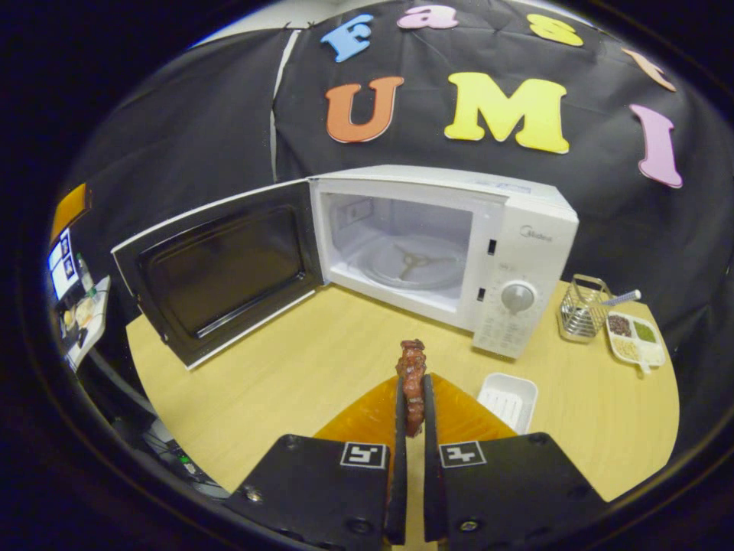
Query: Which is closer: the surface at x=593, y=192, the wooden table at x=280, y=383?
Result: wooden table at x=280, y=383
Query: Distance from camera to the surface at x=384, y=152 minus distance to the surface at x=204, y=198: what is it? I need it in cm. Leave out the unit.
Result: -23.0
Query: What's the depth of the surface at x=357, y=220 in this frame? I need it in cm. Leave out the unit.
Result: 56.1
